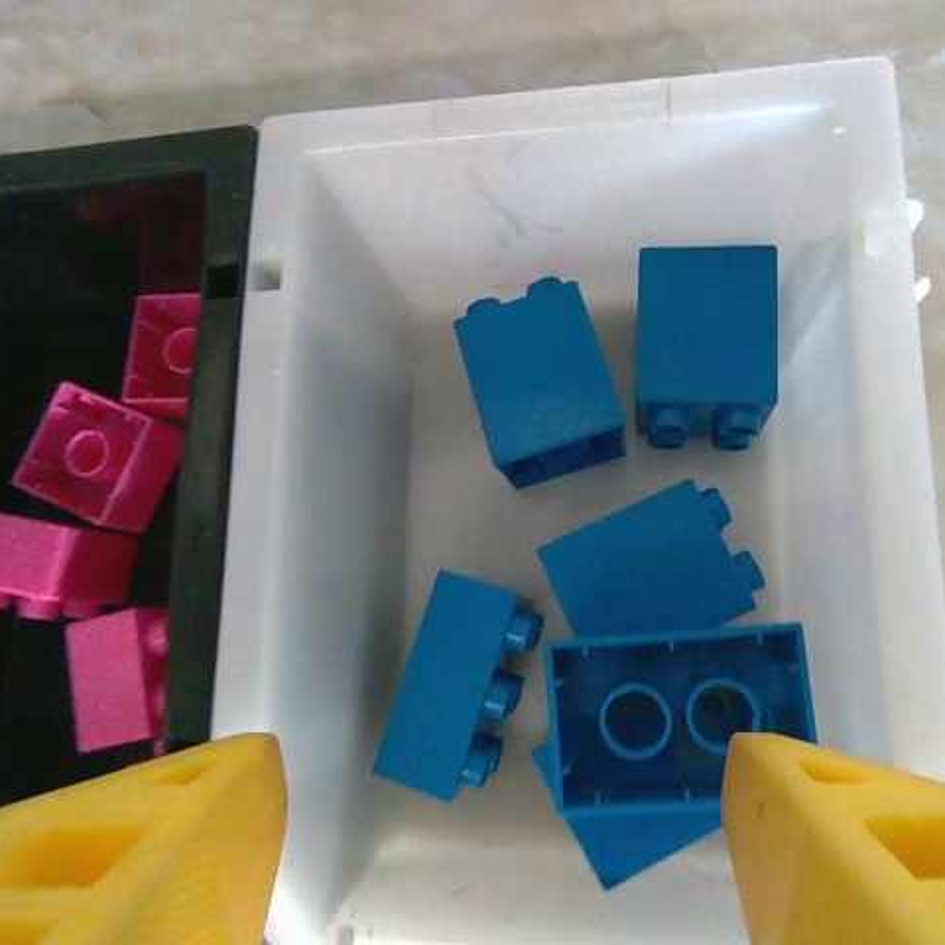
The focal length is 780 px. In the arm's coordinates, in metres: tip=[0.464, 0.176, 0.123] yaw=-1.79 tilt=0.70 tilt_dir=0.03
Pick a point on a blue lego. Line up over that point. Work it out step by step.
Blue lego: pixel (707, 310)
Going straight down, the gripper lands at: (561, 731)
Gap right in the picture ≈ 0.033 m
Gap up in the picture ≈ 0.091 m
Picture right, in the arm's axes = (cos(yaw), sin(yaw)) = (cos(-1.79), sin(-1.79)) = (-0.217, -0.976)
Picture up, in the arm's axes = (-sin(yaw), cos(yaw)) = (0.976, -0.217)
Move = gap right × picture right + gap up × picture up = 0.033 × (-0.217, -0.976) + 0.091 × (0.976, -0.217) = (0.082, -0.052) m
Goal = tip + move = (0.464, 0.176) + (0.082, -0.052) = (0.546, 0.124) m
Length of the move = √(0.082² + (-0.052)²) = 0.097 m
Already lined up (within 0.02 m)? 0.097 ≥ 0.02, so no
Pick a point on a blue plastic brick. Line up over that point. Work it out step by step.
Blue plastic brick: pixel (546, 398)
Going straight down, the gripper lands at: (561, 731)
Gap right in the picture ≈ -0.005 m
Gap up in the picture ≈ 0.073 m
Picture right, in the arm's axes = (cos(yaw), sin(yaw)) = (cos(-1.79), sin(-1.79)) = (-0.217, -0.976)
Picture up, in the arm's axes = (-sin(yaw), cos(yaw)) = (0.976, -0.217)
Move = gap right × picture right + gap up × picture up = -0.005 × (-0.217, -0.976) + 0.073 × (0.976, -0.217) = (0.072, -0.011) m
Goal = tip + move = (0.464, 0.176) + (0.072, -0.011) = (0.536, 0.165) m
Length of the move = √(0.072² + (-0.011)²) = 0.073 m
Already lined up (within 0.02 m)? 0.073 ≥ 0.02, so no
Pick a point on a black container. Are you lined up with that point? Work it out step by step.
Black container: pixel (12, 260)
Going straight down, the gripper lands at: (561, 731)
Gap right in the picture ≈ -0.138 m
Gap up in the picture ≈ 0.113 m
Picture right, in the arm's axes = (cos(yaw), sin(yaw)) = (cos(-1.79), sin(-1.79)) = (-0.217, -0.976)
Picture up, in the arm's axes = (-sin(yaw), cos(yaw)) = (0.976, -0.217)
Move = gap right × picture right + gap up × picture up = -0.138 × (-0.217, -0.976) + 0.113 × (0.976, -0.217) = (0.140, 0.110) m
Goal = tip + move = (0.464, 0.176) + (0.140, 0.110) = (0.604, 0.286) m
Length of the move = √(0.140² + 0.110²) = 0.178 m
Lined up (within 0.02 m)? 0.178 ≥ 0.02, so no
